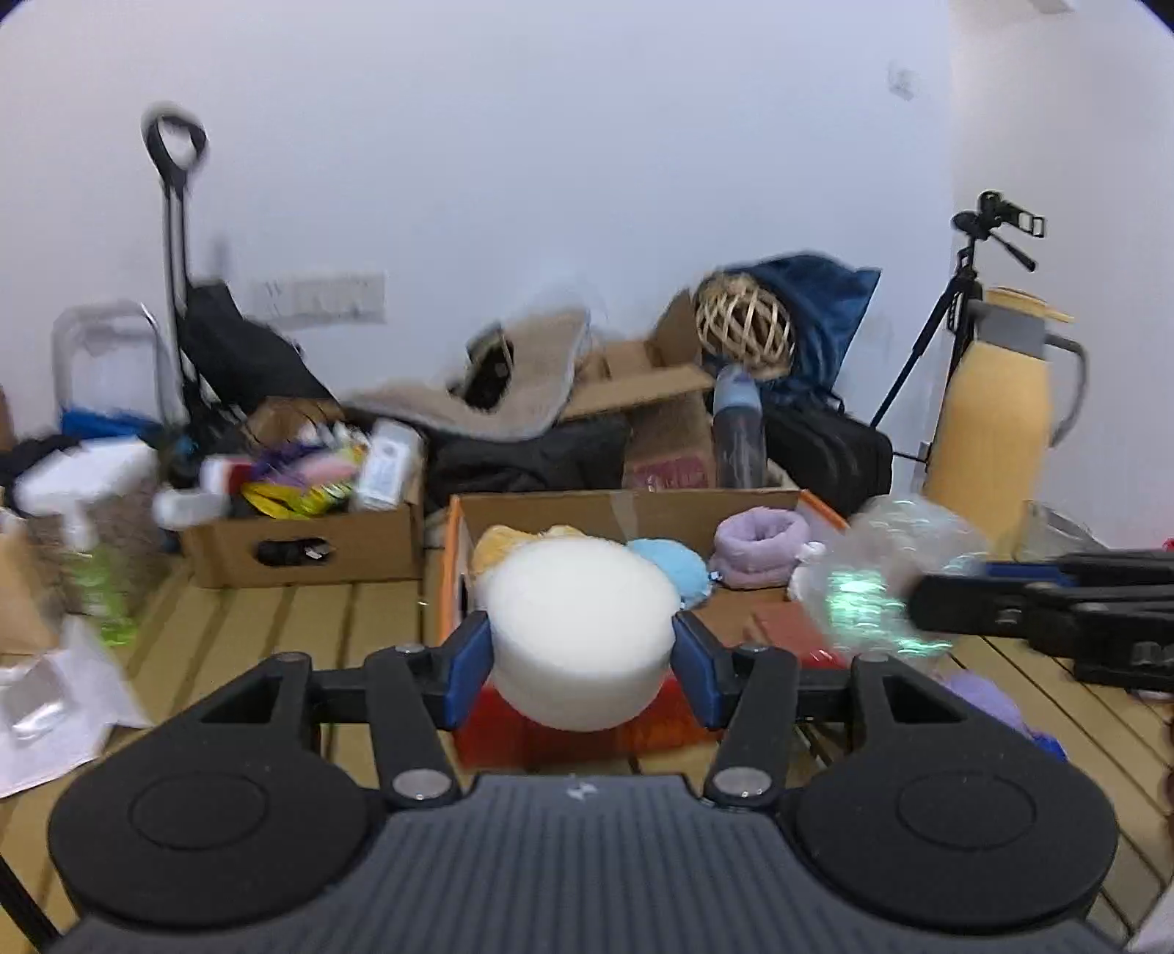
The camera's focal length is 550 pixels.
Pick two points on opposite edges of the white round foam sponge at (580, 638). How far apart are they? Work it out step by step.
True span ~ 5.6 cm
Edges: (580, 538), (580, 730)
Apparent span = 730 - 538 = 192 px
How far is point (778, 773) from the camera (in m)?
0.06
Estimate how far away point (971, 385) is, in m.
0.47
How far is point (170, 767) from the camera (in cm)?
5.0
